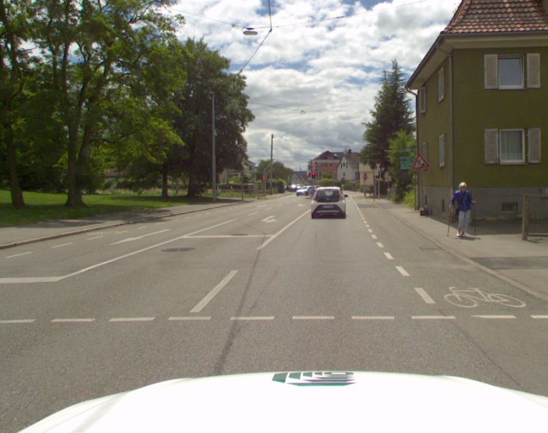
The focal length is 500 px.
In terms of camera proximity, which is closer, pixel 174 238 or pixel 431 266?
pixel 431 266

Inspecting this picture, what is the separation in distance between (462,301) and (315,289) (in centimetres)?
212

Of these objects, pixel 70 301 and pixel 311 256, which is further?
pixel 311 256

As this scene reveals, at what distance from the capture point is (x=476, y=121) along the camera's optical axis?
58.7 ft

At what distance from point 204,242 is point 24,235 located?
7.19m

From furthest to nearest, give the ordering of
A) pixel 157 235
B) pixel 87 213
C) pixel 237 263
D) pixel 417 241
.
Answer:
1. pixel 87 213
2. pixel 157 235
3. pixel 417 241
4. pixel 237 263

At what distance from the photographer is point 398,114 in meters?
65.9

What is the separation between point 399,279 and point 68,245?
1049 cm

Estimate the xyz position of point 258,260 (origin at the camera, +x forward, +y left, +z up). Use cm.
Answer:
(1036, 27, -88)

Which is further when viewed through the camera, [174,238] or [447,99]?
[447,99]

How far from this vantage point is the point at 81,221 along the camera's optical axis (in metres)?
23.4

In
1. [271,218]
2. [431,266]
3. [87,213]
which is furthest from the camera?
[87,213]

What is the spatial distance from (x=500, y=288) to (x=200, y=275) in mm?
4887

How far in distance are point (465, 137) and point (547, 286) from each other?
12.0m

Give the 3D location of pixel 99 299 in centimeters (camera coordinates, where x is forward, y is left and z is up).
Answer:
(717, 239, -112)

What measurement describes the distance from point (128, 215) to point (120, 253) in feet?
51.3

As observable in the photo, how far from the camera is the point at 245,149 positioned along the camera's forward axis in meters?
51.3

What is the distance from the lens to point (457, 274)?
8364 millimetres

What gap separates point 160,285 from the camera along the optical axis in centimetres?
804

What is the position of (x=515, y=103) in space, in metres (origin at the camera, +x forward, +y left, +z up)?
(17.63, -8.99, 4.14)

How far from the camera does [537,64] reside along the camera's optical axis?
57.0 feet

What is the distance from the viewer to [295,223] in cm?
2006

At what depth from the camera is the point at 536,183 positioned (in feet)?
58.2
